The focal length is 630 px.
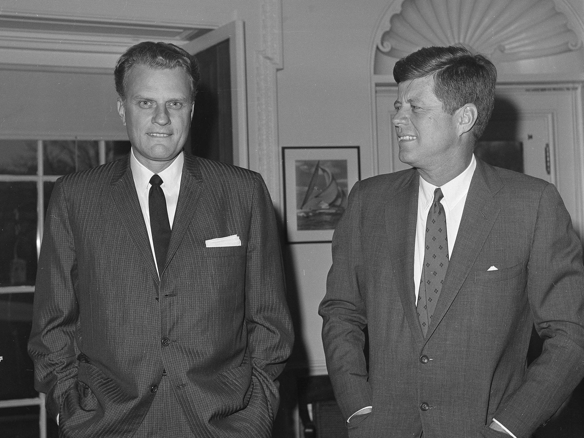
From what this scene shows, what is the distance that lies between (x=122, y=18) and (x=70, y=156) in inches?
40.9

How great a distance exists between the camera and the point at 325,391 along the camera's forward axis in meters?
3.83

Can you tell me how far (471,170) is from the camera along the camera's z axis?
2160 mm

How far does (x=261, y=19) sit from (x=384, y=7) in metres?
0.82

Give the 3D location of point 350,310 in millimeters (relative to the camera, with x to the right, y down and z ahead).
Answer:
(206, 322, 2201)

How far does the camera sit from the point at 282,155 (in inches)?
155

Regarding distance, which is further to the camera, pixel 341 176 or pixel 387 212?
pixel 341 176

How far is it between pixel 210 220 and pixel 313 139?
6.74ft

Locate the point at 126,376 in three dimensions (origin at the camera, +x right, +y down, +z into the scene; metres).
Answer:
(-0.50, 0.48, 1.90)

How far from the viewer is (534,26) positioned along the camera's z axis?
14.3 feet

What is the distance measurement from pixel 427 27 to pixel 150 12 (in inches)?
71.5

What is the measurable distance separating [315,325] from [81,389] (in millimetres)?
2151

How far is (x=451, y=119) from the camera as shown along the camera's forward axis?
2125 mm

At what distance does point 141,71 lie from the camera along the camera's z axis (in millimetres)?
2035

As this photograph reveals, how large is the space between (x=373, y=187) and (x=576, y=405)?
8.65 feet

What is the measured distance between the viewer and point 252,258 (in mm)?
2102

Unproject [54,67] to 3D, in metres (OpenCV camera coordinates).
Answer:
(-1.55, -0.99, 4.12)

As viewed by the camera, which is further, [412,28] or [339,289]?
[412,28]

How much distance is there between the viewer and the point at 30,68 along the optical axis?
4.05 meters

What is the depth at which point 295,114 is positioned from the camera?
3961mm

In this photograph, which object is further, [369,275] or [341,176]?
[341,176]
